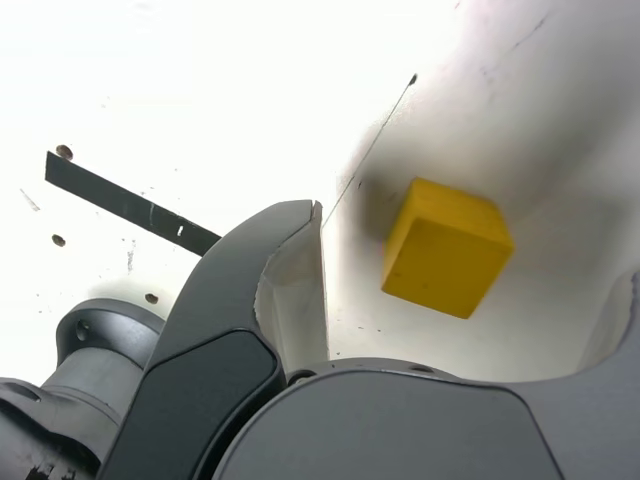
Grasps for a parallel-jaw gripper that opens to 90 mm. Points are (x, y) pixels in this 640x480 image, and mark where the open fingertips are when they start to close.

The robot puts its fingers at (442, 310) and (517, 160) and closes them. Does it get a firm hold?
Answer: Yes

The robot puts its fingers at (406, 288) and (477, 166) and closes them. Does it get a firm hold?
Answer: Yes

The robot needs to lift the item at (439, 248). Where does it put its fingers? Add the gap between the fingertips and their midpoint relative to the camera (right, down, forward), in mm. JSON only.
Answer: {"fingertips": [[368, 267], [530, 220]], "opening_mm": 77, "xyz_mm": [60, 2, 184]}

